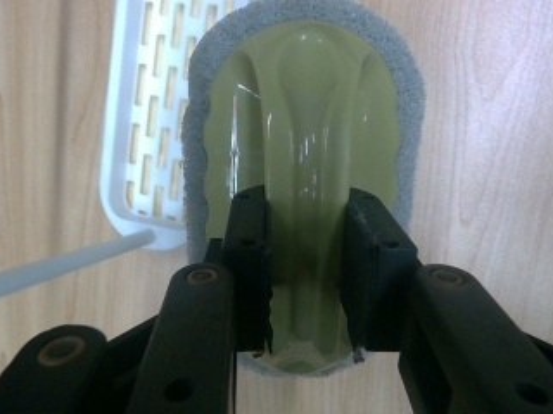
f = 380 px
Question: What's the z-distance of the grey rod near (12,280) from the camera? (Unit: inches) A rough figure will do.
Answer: Maybe 5 inches.

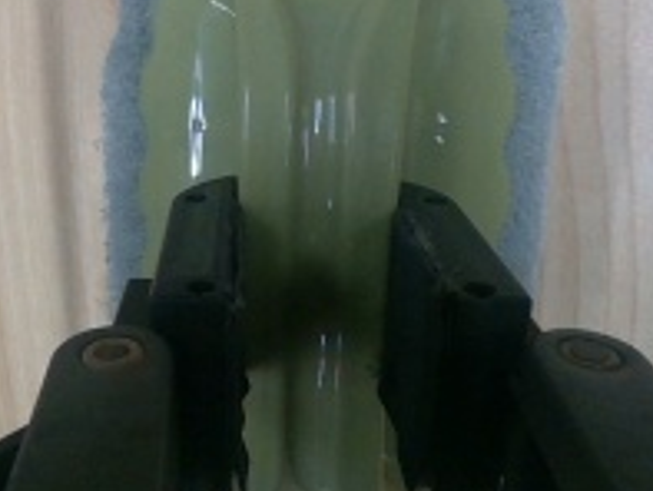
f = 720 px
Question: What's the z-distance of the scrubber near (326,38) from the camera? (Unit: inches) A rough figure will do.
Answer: Maybe 4 inches.

